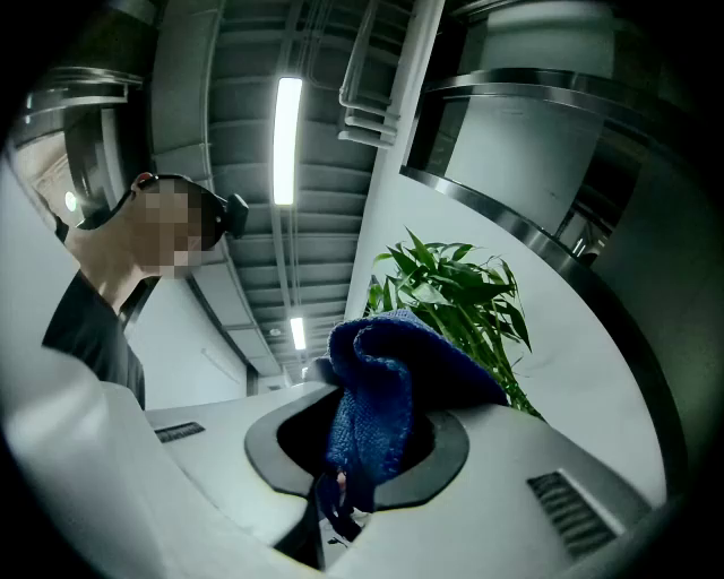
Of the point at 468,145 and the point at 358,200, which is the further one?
the point at 358,200

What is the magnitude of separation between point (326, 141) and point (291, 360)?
530.8cm

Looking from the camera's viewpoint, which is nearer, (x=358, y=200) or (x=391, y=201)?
(x=391, y=201)

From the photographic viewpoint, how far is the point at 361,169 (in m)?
1.885

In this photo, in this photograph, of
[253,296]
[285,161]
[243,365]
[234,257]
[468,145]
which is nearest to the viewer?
[468,145]

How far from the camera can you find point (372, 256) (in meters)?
2.167

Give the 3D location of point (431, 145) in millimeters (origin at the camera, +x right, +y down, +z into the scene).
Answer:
(563, -1131, 1057)

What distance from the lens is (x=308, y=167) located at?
169.4 centimetres

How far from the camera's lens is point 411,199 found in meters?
1.319

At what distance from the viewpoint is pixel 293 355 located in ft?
15.250

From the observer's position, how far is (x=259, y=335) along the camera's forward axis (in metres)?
3.039

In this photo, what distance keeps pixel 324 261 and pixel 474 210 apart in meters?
2.297

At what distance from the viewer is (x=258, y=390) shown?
4.165 metres

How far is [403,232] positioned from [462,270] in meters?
1.110

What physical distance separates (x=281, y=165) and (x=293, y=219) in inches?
30.44

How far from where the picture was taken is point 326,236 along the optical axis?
2.413m

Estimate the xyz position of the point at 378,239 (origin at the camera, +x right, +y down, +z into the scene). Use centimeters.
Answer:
(21.8, -59.0, 197.6)

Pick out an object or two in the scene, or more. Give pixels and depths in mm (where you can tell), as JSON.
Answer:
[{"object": "cloth", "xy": [379, 396]}, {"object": "plant", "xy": [453, 287], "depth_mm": 486}]
